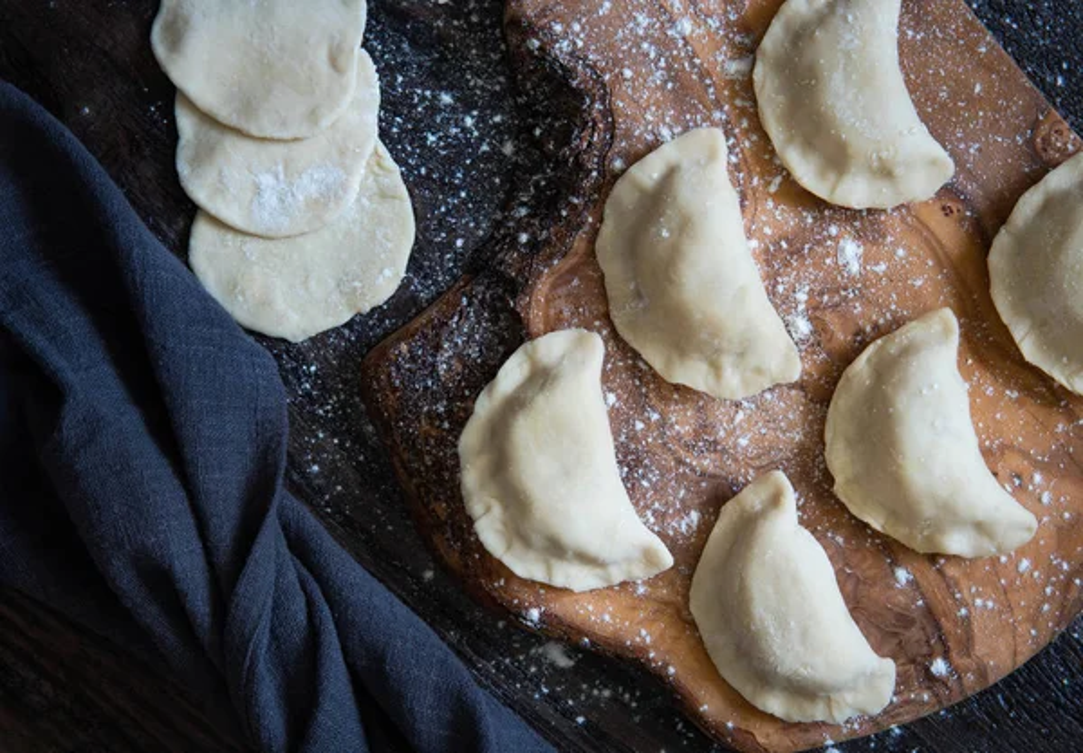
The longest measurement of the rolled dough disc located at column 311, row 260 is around 0.070 metres.
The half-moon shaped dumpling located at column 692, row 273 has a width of 0.049 metres.
